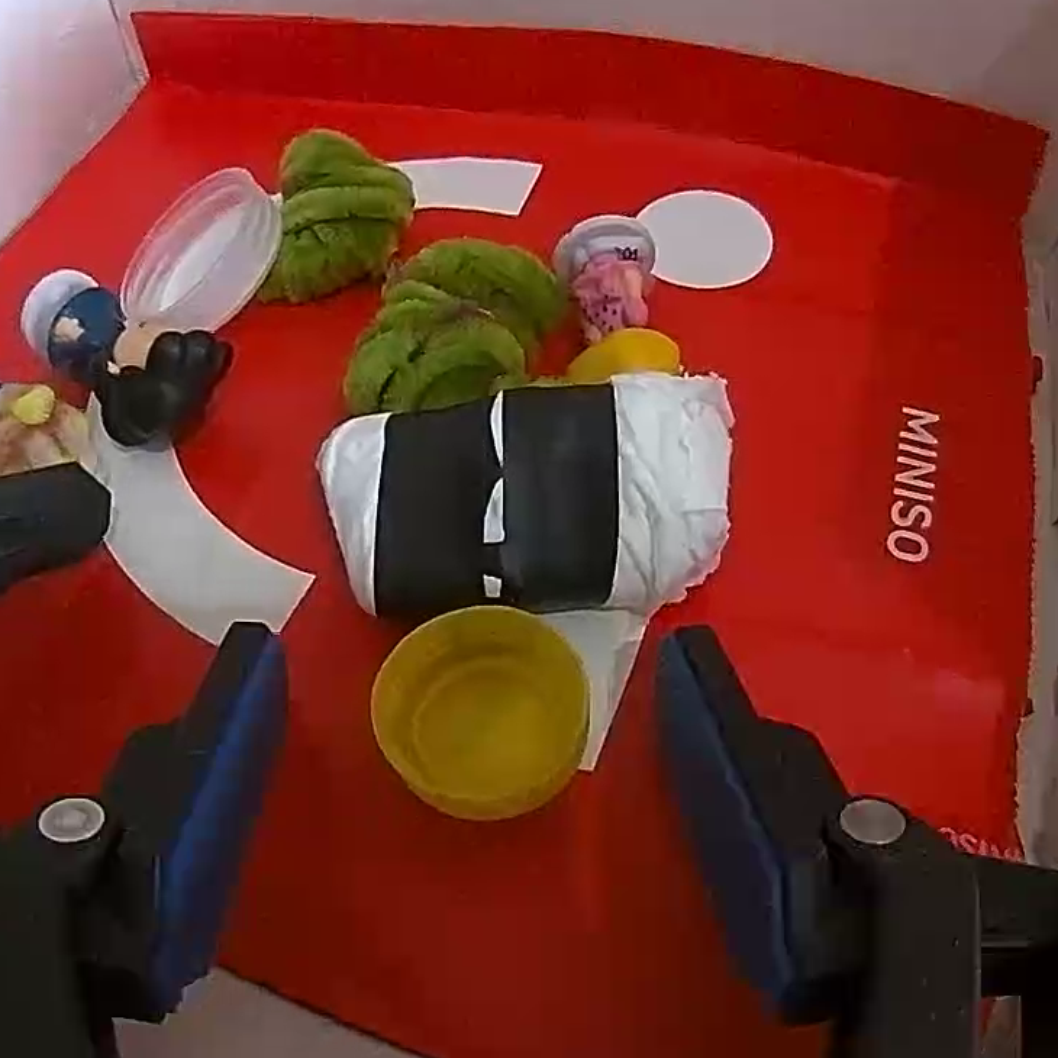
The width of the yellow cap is 3.1 cm.
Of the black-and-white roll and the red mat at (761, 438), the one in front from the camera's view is the black-and-white roll.
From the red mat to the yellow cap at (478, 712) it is 7.3 cm.
